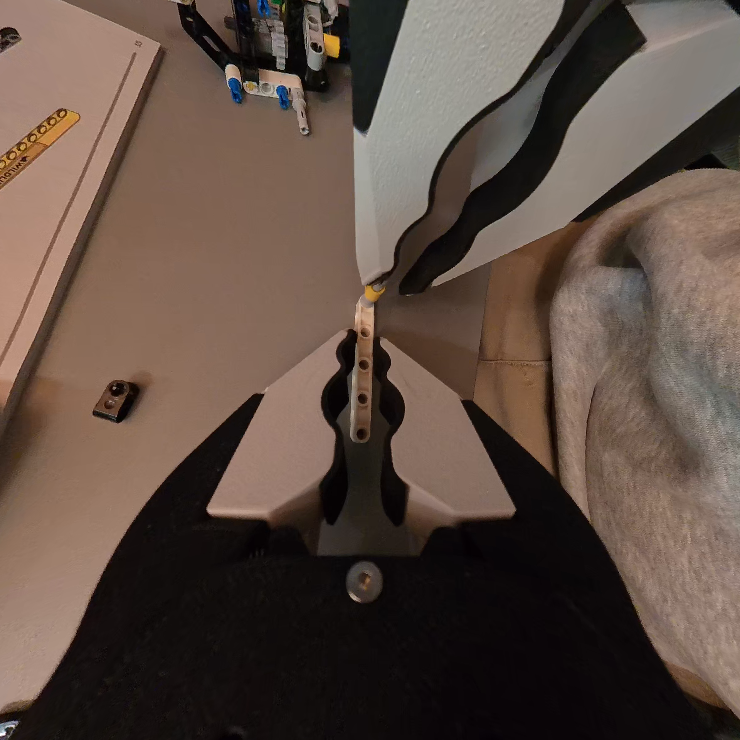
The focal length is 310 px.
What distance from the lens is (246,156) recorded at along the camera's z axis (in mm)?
159

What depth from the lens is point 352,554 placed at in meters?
0.133

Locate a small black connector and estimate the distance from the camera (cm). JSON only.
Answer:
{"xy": [116, 400], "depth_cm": 11.3}

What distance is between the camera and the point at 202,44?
15.0 cm

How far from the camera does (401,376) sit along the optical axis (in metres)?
0.105

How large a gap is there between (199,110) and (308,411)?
0.563 ft

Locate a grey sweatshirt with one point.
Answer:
(648, 400)

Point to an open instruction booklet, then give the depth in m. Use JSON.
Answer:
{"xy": [48, 152], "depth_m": 0.129}

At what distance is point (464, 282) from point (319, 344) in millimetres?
95

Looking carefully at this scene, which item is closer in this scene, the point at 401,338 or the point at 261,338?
the point at 261,338

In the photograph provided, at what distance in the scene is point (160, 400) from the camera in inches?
4.89

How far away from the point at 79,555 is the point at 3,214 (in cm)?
13.1

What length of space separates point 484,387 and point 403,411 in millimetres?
142

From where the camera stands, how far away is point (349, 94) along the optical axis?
187 millimetres

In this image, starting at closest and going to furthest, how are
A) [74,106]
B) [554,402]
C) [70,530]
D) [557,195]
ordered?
[557,195] → [70,530] → [74,106] → [554,402]

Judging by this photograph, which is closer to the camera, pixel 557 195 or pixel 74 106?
pixel 557 195

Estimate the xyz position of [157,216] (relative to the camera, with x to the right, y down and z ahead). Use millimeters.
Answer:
(-95, -69, 139)

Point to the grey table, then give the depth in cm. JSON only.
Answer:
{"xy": [208, 240], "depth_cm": 14.4}

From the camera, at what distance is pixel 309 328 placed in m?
0.149

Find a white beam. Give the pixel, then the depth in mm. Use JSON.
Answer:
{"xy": [363, 384], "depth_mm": 146}

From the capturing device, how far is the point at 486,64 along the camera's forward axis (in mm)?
57

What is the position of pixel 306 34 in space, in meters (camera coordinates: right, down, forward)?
(-0.031, -0.164, 0.152)

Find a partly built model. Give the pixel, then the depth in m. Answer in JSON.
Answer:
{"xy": [276, 52], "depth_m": 0.156}
